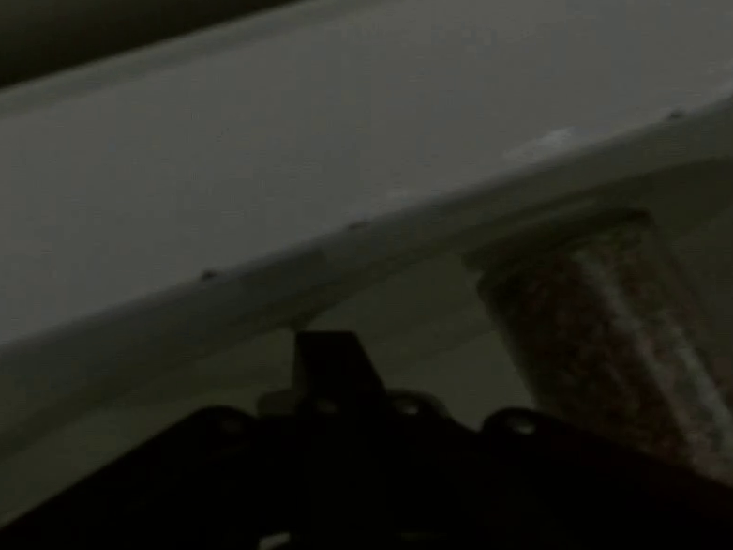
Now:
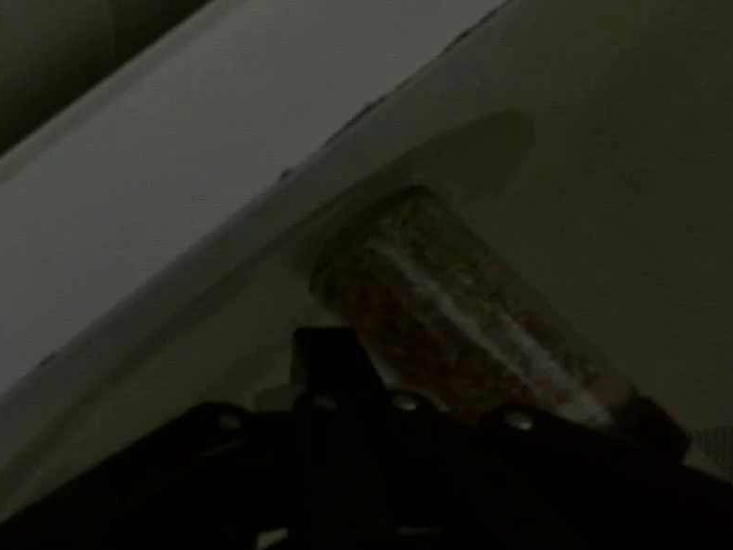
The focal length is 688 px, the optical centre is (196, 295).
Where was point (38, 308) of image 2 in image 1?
[348, 171]
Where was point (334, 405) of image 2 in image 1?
on the gripper
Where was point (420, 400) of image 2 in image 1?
on the gripper
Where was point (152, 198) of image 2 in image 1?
[503, 97]
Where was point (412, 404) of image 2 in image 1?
on the gripper
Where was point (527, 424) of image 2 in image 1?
on the gripper
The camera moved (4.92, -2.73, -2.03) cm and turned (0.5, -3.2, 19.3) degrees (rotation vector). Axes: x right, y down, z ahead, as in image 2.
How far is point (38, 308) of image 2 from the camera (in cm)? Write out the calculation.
In image 1: (348, 171)
Lens distortion: small
Without the rotation = (348, 171) rotated by (-0.5, 3.2, -19.3) degrees = (338, 125)
Disparity in x = 338 - 38 = 300 px
Pixels from centre = 338 - 196 = 142 px
Depth = (focal length * move right - pixels from centre * move ahead) / disparity = (688 * 4.92 - 142 * (-2.03)) / 300 = (3384.96 - (-288.26)) / 300 = 3673.22 / 300 = 12.2 cm
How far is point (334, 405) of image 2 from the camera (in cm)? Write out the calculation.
In image 1: it moves with the camera, so can't triangulate
Depth: about 12.7 cm
